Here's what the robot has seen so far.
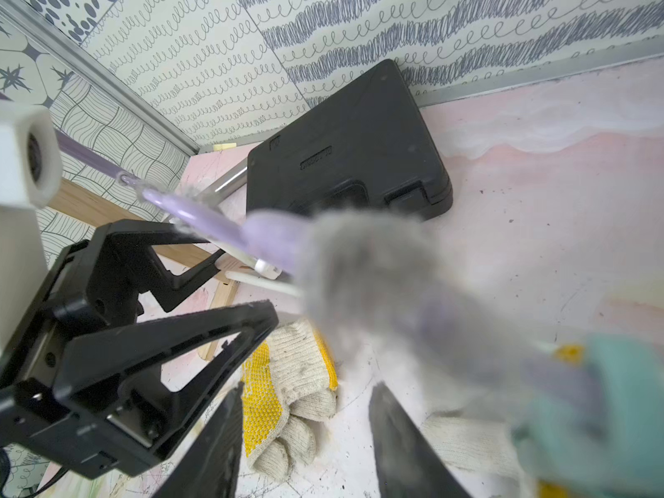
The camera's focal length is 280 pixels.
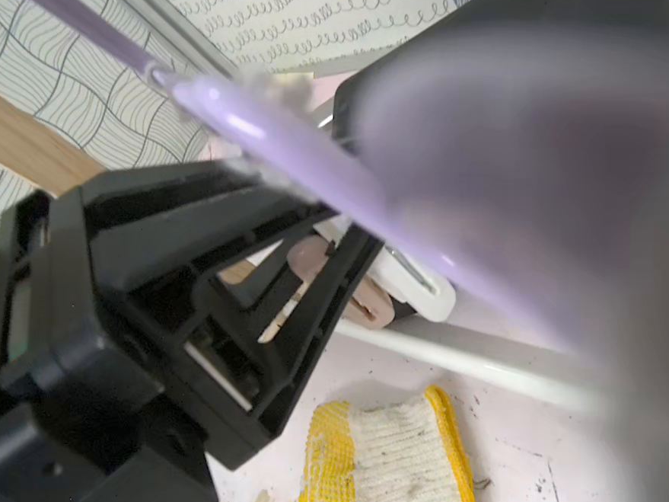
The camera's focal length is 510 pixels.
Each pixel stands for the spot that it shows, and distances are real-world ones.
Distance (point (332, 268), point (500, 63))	22.1 centimetres
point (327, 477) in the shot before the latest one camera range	25.9 centimetres
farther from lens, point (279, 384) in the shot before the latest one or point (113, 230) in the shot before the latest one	Point (279, 384) in the shot before the latest one
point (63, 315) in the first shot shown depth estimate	11.1 centimetres
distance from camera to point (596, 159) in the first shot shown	25.6 centimetres
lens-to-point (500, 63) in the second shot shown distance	31.6 centimetres
